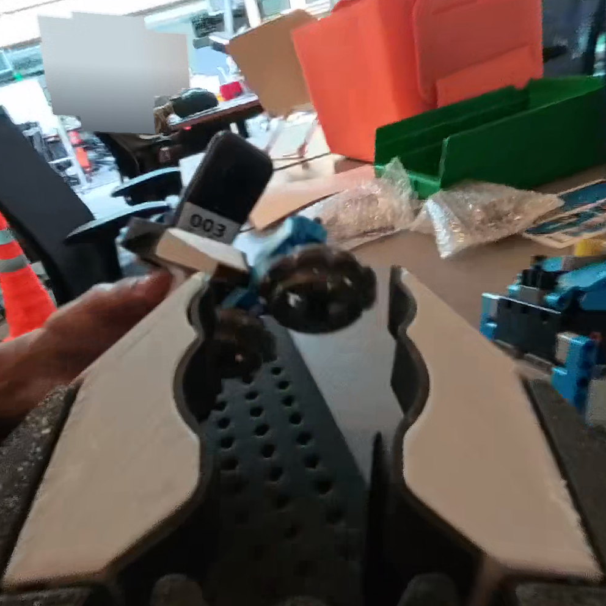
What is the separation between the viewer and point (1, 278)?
206.8 cm

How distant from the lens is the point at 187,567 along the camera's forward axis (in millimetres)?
71

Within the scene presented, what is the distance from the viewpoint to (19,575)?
6.0cm

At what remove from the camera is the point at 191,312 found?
0.113 m

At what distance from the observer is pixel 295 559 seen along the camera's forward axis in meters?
0.228

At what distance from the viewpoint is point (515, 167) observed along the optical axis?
0.631 m

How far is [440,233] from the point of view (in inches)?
21.28

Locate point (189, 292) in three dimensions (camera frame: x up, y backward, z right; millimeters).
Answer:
(2, -121, -28)

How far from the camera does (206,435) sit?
32.9 centimetres

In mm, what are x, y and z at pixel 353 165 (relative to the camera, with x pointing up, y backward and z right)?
(285, -1056, 106)

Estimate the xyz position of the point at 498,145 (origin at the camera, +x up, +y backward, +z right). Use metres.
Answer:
(0.188, -0.607, 0.239)

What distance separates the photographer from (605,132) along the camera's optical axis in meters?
0.648
